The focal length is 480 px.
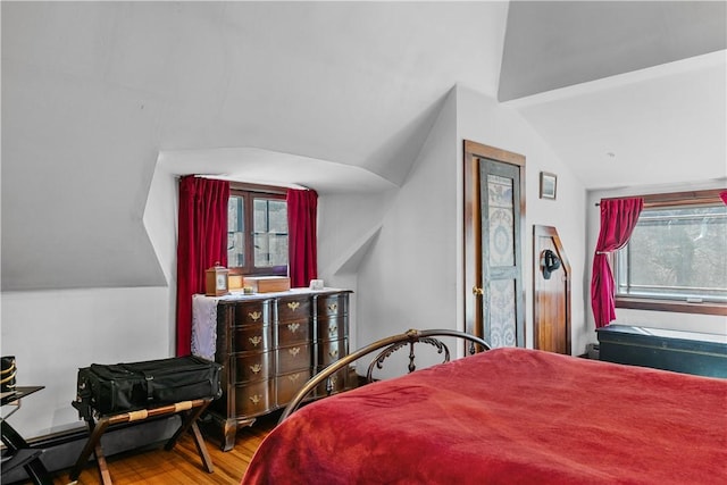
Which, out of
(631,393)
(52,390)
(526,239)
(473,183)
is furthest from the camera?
(526,239)

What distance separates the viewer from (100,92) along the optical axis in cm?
226

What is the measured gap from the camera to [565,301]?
4.93 meters

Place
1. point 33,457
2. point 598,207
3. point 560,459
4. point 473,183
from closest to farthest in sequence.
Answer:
point 560,459, point 33,457, point 473,183, point 598,207

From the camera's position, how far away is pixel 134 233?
2.95 meters

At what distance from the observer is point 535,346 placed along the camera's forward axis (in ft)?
14.5

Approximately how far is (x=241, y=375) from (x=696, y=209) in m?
4.48

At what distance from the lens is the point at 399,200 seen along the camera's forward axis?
404cm

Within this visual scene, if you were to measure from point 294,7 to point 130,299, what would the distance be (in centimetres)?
214

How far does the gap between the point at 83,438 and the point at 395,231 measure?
263 cm

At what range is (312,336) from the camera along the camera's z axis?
3.75m

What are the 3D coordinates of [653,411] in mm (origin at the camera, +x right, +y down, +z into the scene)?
(959, 559, 1589)

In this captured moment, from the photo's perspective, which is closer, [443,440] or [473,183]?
[443,440]

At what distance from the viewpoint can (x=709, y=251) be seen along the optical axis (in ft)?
15.2

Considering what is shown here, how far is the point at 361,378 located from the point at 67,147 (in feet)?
10.0

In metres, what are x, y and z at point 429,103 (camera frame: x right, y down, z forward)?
(0.50, -1.04, 3.60)

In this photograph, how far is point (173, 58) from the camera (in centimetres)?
233

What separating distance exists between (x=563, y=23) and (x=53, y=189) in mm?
3324

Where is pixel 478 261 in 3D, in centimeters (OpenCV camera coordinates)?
(91, 15, 379)

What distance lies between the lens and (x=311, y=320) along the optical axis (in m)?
3.74

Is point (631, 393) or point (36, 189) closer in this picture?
point (631, 393)

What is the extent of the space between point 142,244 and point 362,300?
6.75 ft

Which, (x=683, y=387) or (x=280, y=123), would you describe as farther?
(x=280, y=123)
